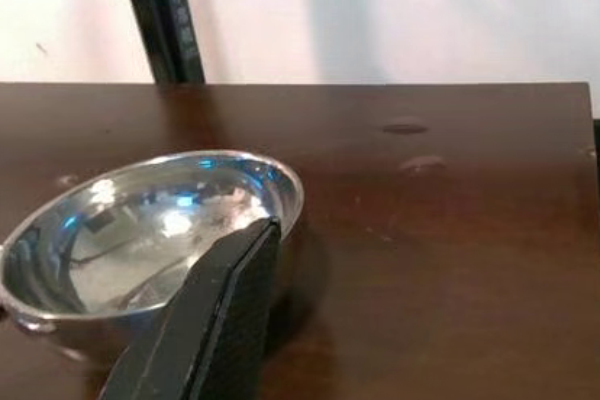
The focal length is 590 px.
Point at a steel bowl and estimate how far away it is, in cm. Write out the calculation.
Pixel: (87, 270)
Endpoints: (19, 324), (265, 157)
Apparent span = √((265 - 19)² + (324 - 157)²) = 297 px
Real span ≈ 15.0 cm
Depth = focal length × real span / apparent span = 590 × 15.0 / 297 = 29.8 cm
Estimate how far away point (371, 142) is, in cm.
51.4
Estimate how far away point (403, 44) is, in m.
0.867
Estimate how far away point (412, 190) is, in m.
0.425
